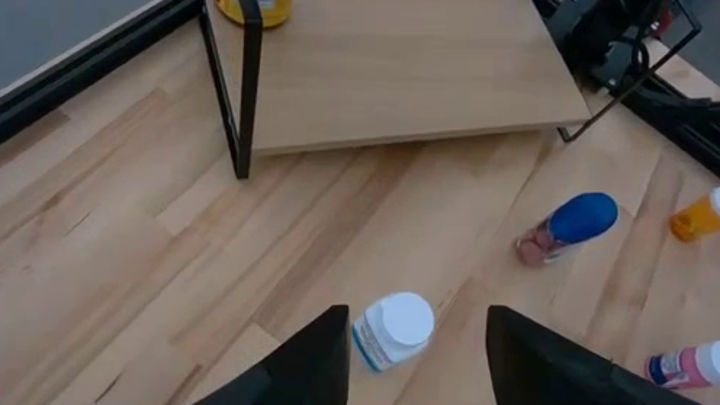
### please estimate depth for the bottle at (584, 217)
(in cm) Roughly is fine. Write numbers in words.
forty-two centimetres

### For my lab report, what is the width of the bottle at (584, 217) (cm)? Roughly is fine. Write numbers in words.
four centimetres

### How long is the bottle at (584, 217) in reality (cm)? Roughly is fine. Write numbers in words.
ten centimetres

